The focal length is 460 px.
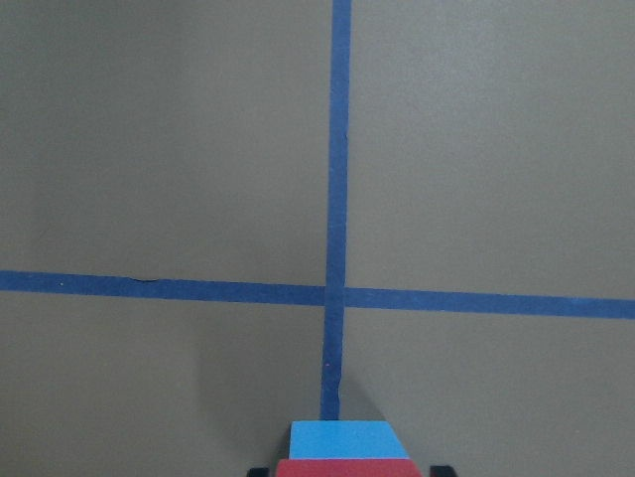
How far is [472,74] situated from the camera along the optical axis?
247mm

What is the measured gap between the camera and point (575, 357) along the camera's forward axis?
23.9 cm

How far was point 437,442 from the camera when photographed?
0.23m

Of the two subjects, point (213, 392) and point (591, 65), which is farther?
point (591, 65)

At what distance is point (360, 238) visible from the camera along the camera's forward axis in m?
0.24

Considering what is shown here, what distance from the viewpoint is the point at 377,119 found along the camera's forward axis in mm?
244

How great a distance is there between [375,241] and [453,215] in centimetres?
4.4

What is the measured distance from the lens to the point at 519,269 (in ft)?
0.79

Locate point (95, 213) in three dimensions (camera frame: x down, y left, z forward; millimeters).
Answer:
(-14, 113, 234)

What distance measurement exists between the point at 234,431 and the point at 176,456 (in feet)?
0.10

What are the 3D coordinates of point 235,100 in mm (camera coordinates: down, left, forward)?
(-73, 43, 241)

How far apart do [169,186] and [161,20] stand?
0.290 feet

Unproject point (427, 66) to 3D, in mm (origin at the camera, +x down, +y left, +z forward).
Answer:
(-93, -59, 247)

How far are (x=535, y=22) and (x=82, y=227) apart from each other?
0.26m

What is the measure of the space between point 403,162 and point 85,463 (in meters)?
0.22

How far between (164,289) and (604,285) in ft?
0.75

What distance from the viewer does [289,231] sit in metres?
0.24

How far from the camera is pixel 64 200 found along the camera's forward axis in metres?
0.23

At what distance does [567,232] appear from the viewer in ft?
0.80
